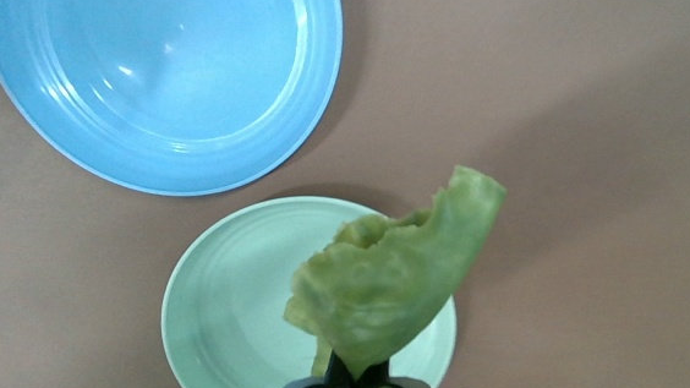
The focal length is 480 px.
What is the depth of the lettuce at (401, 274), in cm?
14.7
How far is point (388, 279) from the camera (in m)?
0.135
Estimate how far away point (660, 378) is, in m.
0.373
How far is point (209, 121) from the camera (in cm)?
29.7
